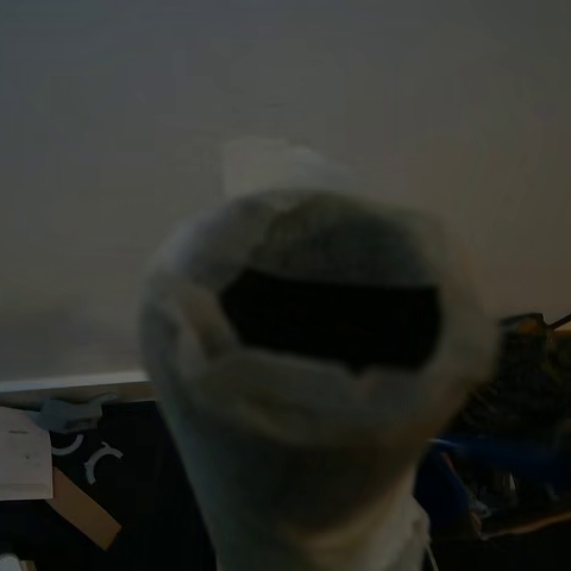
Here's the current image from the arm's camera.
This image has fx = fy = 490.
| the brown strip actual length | 12.2cm. |
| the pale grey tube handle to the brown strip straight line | 76.2cm. |
